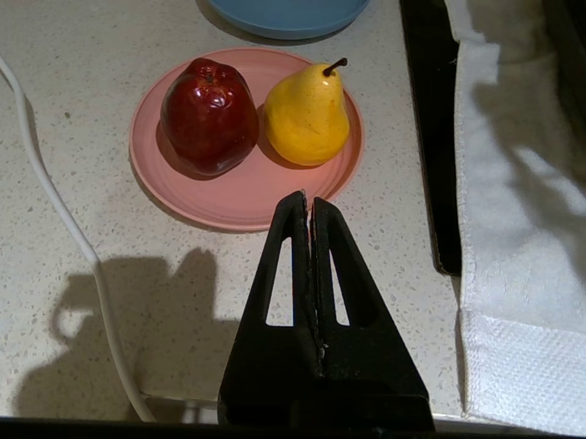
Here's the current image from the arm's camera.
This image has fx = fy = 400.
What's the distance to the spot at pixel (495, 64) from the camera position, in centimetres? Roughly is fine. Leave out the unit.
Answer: 43
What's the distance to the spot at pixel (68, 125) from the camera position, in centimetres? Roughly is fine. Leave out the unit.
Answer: 35
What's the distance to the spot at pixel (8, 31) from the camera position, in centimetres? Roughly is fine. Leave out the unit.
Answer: 40
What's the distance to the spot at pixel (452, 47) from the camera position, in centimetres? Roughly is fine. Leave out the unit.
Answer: 45
